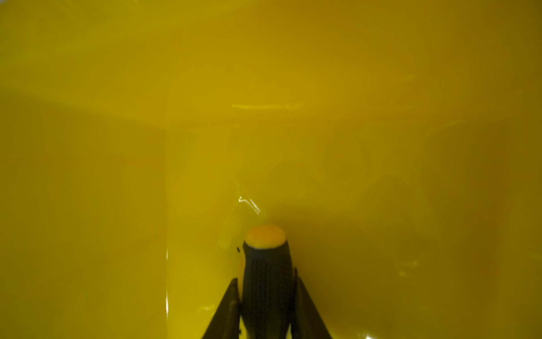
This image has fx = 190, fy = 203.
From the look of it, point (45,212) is 7 cm from the camera.
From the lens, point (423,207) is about 7 cm away.
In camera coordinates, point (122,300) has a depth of 10 cm.
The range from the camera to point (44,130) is 6 cm.
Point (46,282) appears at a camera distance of 7 cm.
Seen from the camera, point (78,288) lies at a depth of 8 cm.
